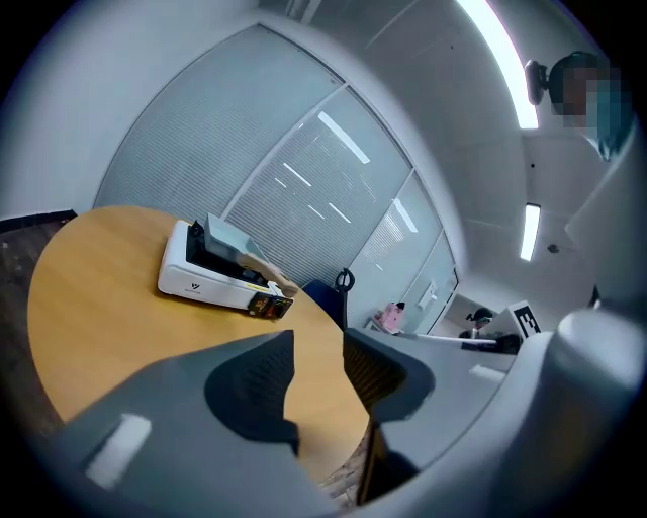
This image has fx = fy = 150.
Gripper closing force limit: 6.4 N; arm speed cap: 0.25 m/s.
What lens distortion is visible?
Strong fisheye curvature with dark corners.
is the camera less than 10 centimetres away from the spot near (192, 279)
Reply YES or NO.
NO
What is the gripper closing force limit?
6.4 N
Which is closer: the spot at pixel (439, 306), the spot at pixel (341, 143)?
The spot at pixel (341, 143) sits closer.
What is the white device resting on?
It is on the round wooden table.
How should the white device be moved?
Support it from underneath and keep it level so nothing on top slides off.
